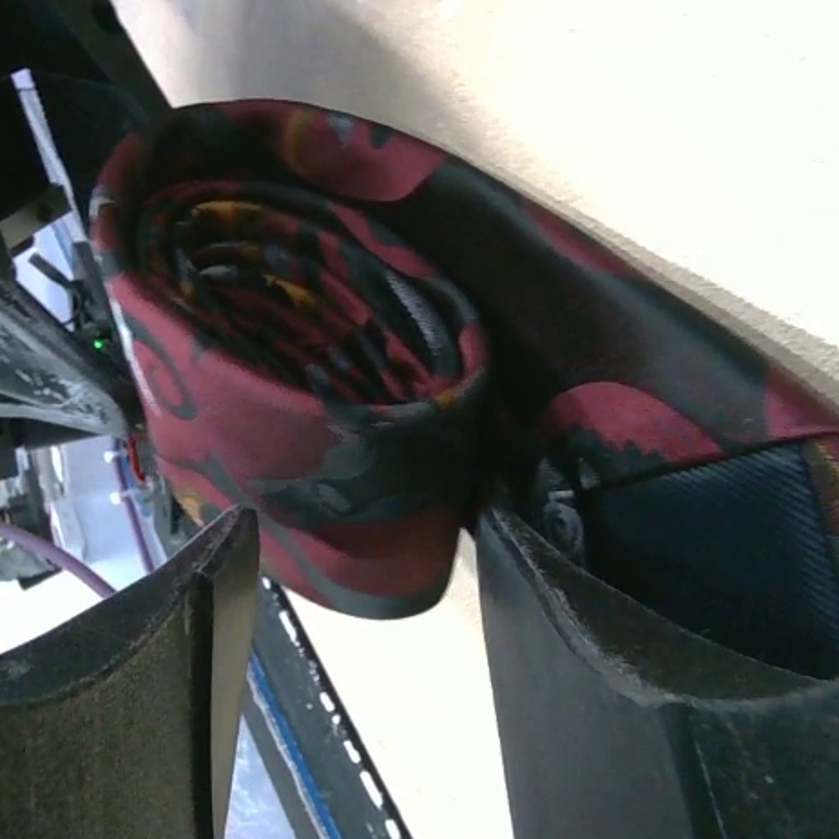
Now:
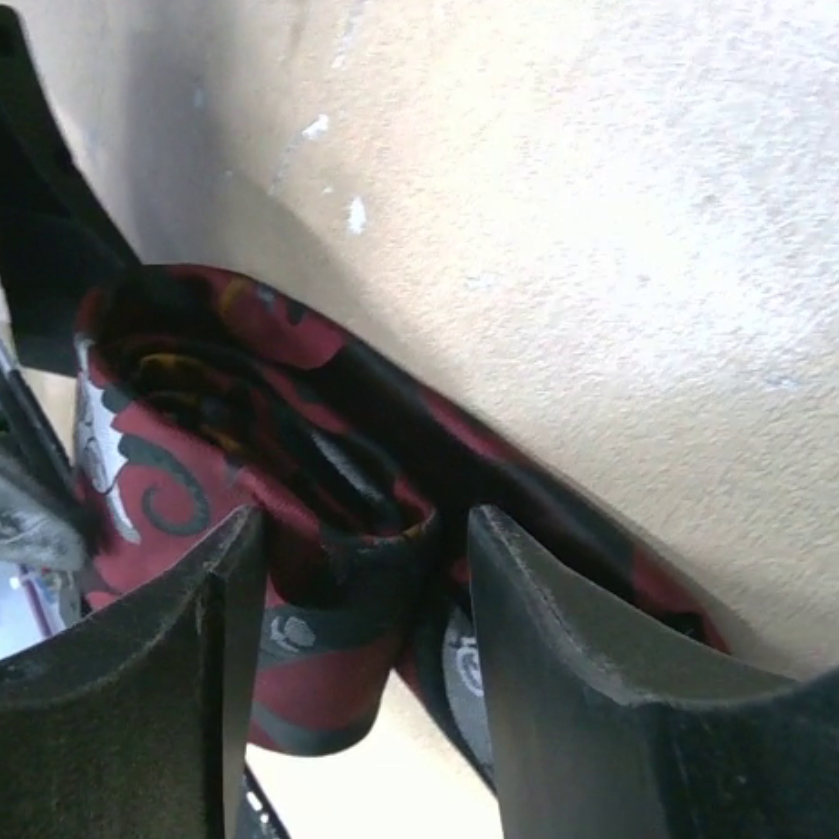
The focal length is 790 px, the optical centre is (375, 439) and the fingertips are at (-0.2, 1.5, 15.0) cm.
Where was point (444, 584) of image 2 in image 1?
[532, 428]
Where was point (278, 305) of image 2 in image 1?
[356, 131]
